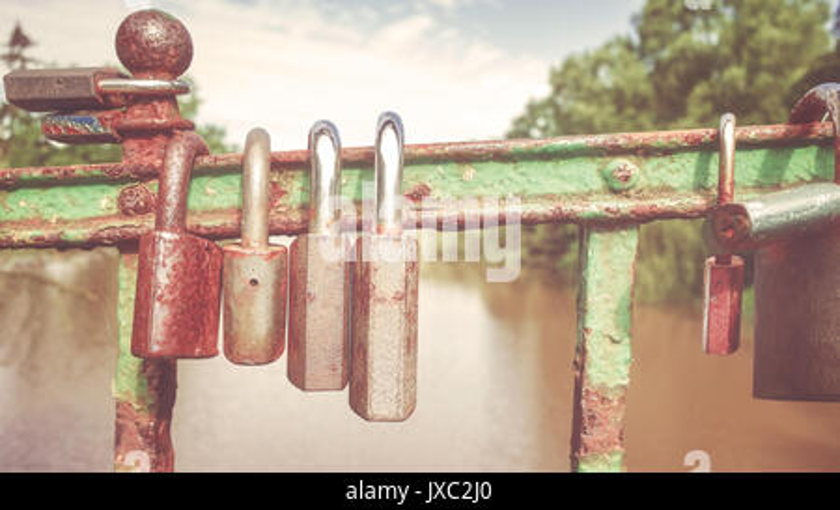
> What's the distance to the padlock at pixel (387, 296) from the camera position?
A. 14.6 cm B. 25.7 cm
B
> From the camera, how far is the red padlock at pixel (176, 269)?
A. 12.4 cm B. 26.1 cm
B
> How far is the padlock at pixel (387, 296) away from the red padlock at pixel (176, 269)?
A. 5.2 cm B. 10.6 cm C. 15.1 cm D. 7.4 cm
D
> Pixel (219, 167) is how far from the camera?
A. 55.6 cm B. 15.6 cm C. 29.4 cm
C
